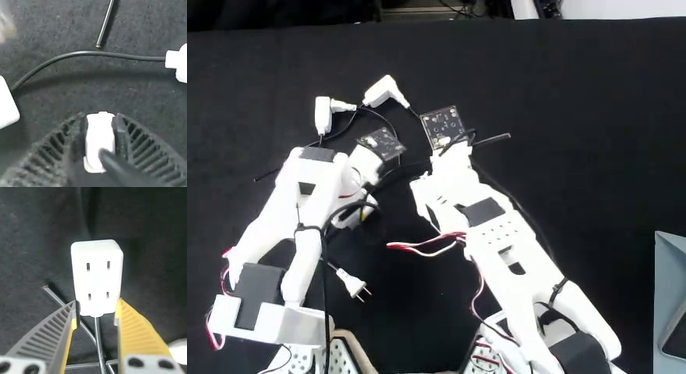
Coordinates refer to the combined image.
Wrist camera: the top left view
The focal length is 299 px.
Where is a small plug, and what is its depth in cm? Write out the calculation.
Location: (97, 143)
Edges: (85, 142), (114, 142)
Size in pixels = 114 - 85 = 29 px
Real size ≈ 1.2 cm
Distance = focal length × real size / size in pixels = 299 × 1.2 / 29 = 12.4 cm
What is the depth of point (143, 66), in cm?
19.1
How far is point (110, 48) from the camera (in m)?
0.195
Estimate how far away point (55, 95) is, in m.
0.191
